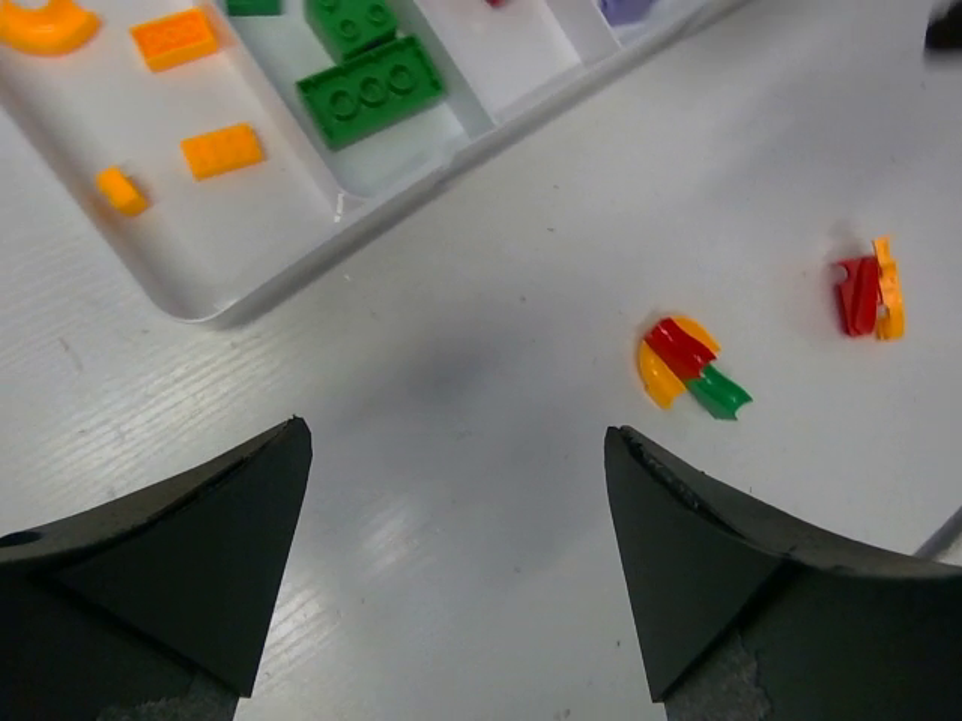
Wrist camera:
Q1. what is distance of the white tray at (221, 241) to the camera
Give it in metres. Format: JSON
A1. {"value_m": 0.273}

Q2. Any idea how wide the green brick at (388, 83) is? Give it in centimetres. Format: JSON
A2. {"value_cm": 3.5}

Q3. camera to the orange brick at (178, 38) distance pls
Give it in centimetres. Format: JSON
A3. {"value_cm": 26.0}

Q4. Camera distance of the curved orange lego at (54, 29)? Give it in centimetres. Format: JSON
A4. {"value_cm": 25.0}

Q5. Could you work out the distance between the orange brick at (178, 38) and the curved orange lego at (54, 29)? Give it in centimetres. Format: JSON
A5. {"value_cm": 4.9}

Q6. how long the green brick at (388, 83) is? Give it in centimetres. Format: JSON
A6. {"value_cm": 6.4}

